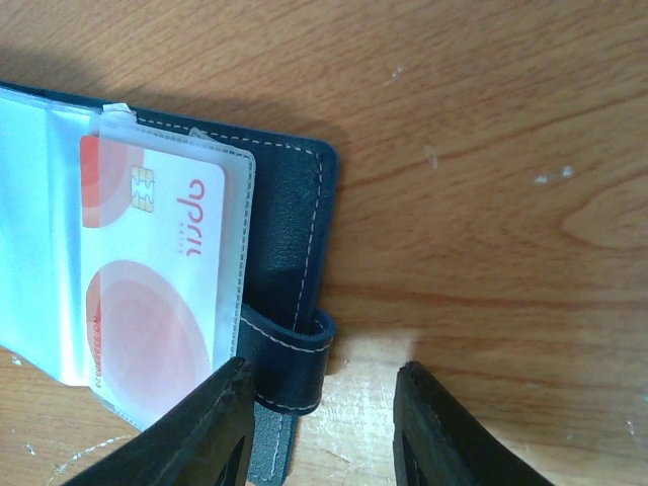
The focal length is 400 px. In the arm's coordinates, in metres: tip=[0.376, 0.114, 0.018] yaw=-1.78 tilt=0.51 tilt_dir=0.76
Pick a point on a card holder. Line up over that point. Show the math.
Card holder: pixel (287, 334)
Spot straight below the gripper: (329, 376)
Offset right in the image ≈ -0.007 m
Offset up in the image ≈ 0.013 m
Image right, in the arm's axes = (cos(yaw), sin(yaw)) = (cos(-1.78), sin(-1.78)) = (-0.208, -0.978)
Image up, in the arm's axes = (-sin(yaw), cos(yaw)) = (0.978, -0.208)
Move = offset right × image right + offset up × image up = -0.007 × (-0.208, -0.978) + 0.013 × (0.978, -0.208) = (0.014, 0.004) m
Goal = tip + move = (0.376, 0.114) + (0.014, 0.004) = (0.390, 0.118) m
Length of the move = √(0.014² + 0.004²) = 0.015 m
Lined up before moving (within 0.02 m)? 0.015 < 0.02, so yes
